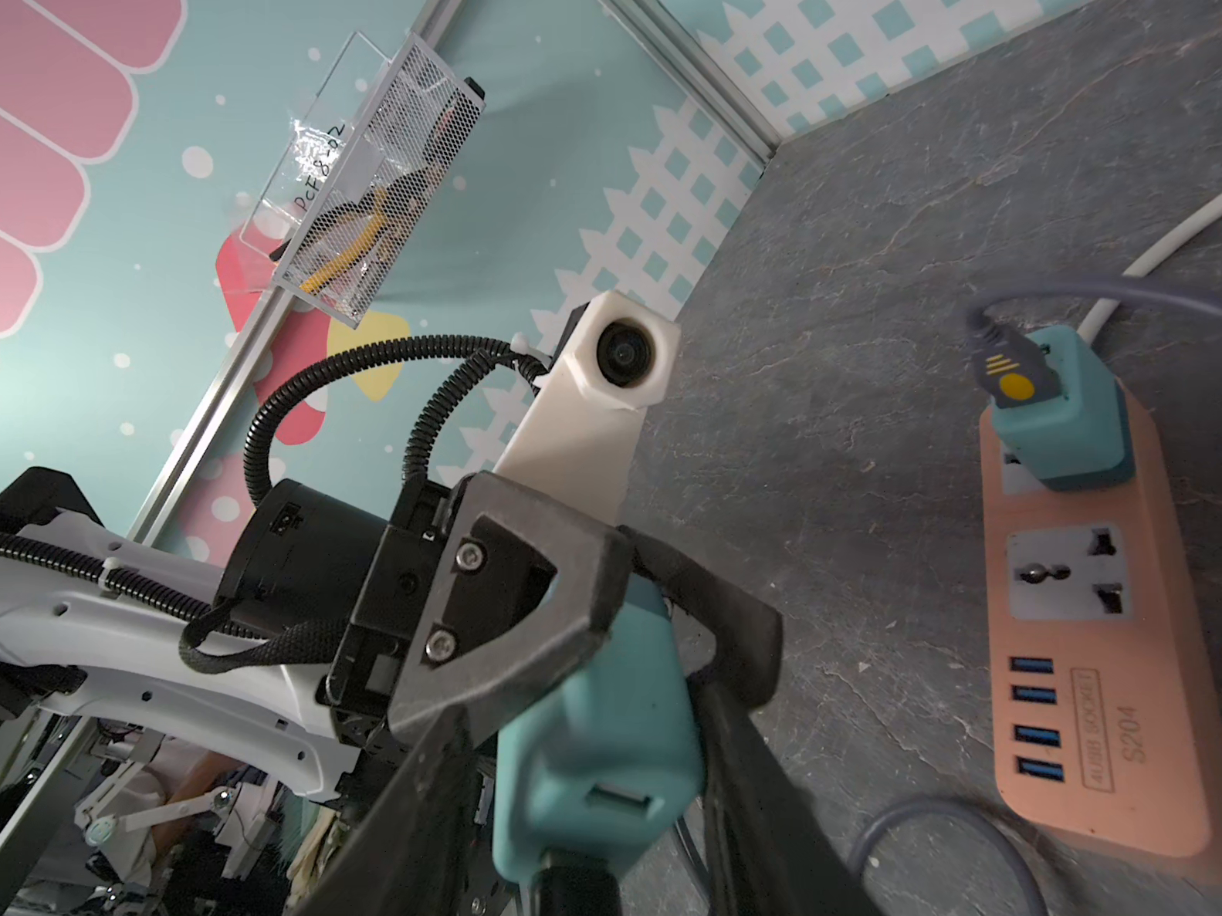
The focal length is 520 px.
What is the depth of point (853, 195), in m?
0.47
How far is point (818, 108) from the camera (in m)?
0.62
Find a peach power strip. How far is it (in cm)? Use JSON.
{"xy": [1112, 750], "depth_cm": 15.8}
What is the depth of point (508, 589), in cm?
13.5
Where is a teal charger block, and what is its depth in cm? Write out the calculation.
Pixel: (598, 754)
Edge pixels: (502, 876), (681, 667)
Span in the image = sqrt((681 - 502)^2 + (876 - 667)^2) = 275 px
Real span: about 4.8 cm
Depth = focal length * real span / span in the image = 520 * 4.8 / 275 = 9.1 cm
